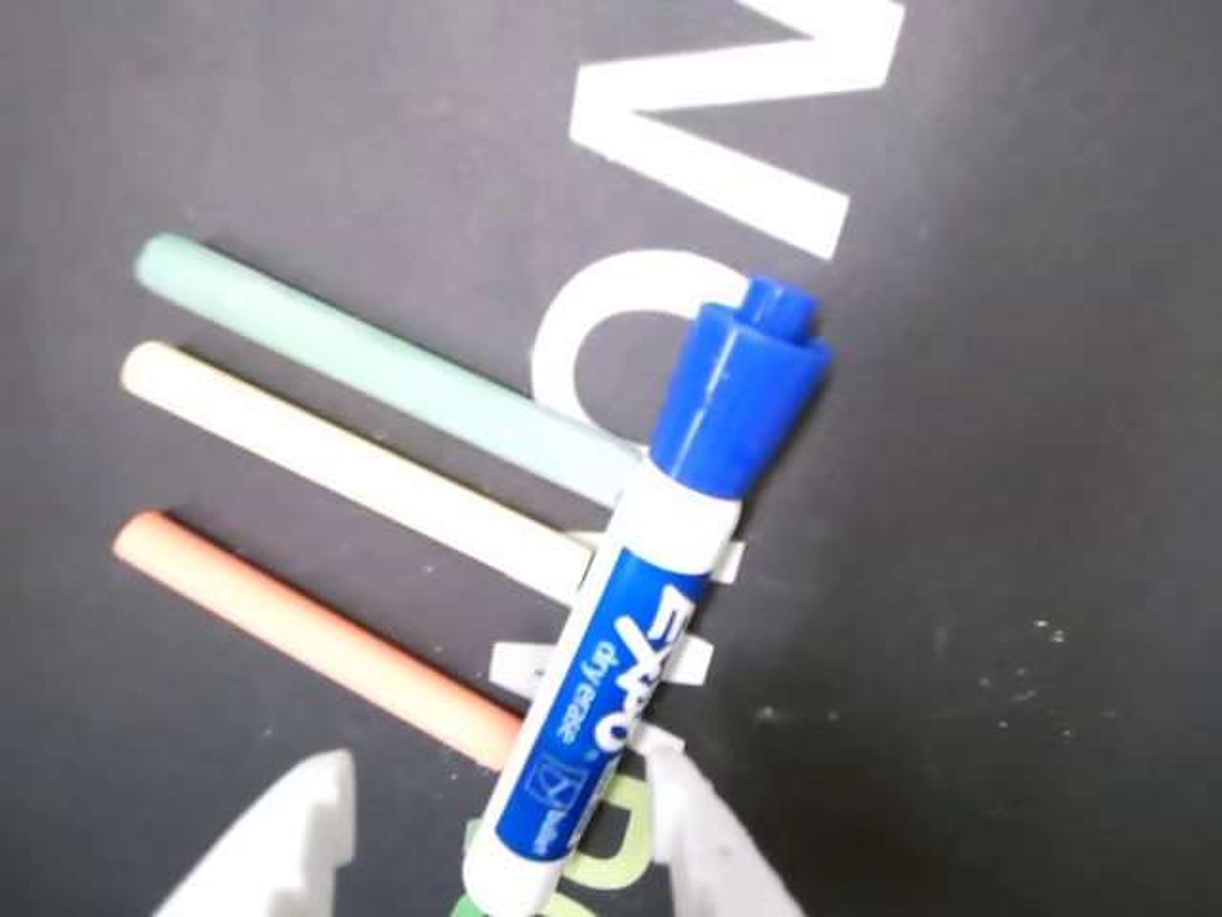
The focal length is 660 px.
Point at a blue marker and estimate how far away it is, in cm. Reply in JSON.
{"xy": [749, 367], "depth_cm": 8.1}
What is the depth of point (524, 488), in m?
0.11
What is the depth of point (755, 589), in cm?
10.9
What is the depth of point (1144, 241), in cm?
8.3
